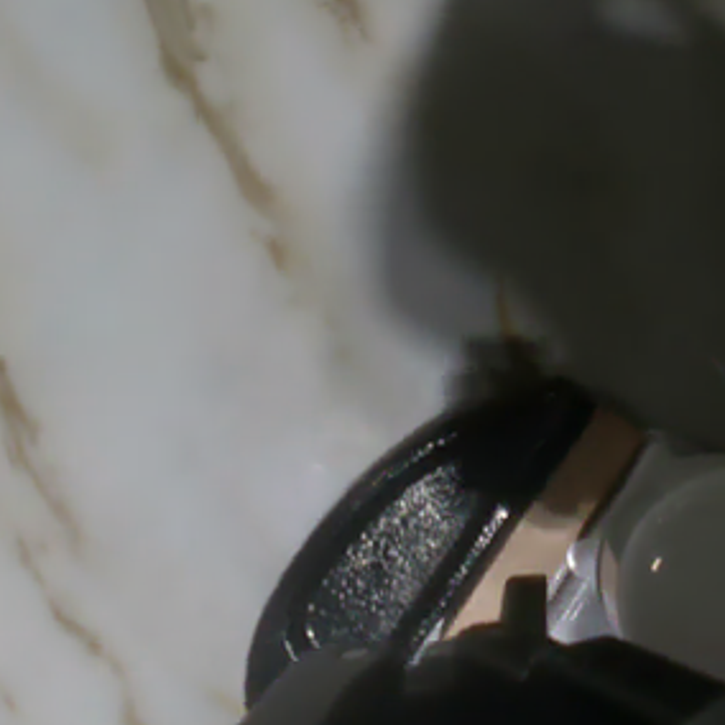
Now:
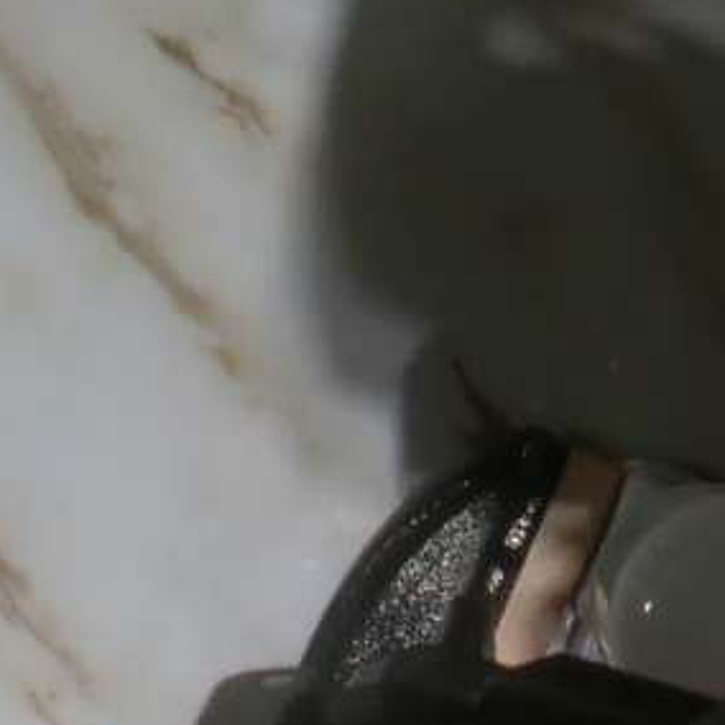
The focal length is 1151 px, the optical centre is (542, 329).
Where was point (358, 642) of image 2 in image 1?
[351, 552]
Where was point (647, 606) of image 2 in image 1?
[655, 563]
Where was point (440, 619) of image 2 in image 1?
[436, 547]
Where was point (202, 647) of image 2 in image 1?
[198, 528]
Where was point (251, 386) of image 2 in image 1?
[296, 283]
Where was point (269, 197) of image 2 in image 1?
[350, 102]
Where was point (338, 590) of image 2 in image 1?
[342, 499]
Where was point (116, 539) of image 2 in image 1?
[134, 406]
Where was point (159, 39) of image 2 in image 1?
out of view
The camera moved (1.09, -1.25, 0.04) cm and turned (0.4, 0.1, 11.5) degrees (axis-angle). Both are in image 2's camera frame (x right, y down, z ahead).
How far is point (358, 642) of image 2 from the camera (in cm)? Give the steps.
In image 1: (351, 552)
Lens distortion: small
With the camera's turn undone = (351, 552) rotated by (-0.4, -0.1, -11.5) degrees = (398, 594)
Disparity in y = 594 - 642 = -48 px
Pixels from centre = 594 - 329 = 265 px
Depth = (focal length × move down - pixels from centre × move ahead) / disparity = (1151 × (-1.25) - 265 × 0.04) / (-48) = (-1438.75 - 10.6) / (-48) = -1449.35 / (-48) = 30.2 cm
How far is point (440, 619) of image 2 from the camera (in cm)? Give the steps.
In image 1: (436, 547)
Lens distortion: small
With the camera's turn undone = (436, 547) rotated by (-0.4, -0.1, -11.5) degrees = (480, 572)
Disparity in y = 572 - 619 = -47 px
Pixels from centre = 572 - 329 = 243 px
Depth = (focal length × move down - pixels from centre × move ahead) / disparity = (1151 × (-1.25) - 243 × 0.04) / (-47) = (-1438.75 - 9.72) / (-47) = -1448.47 / (-47) = 30.8 cm
